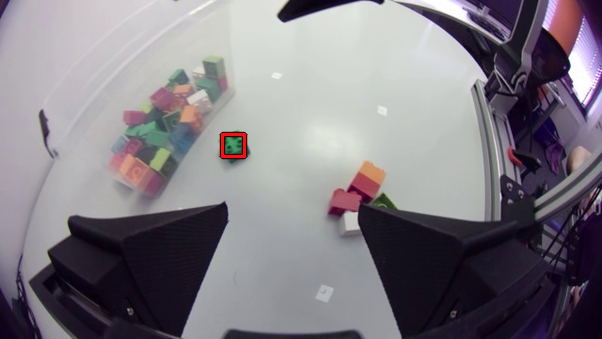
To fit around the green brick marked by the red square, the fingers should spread three centimetres.
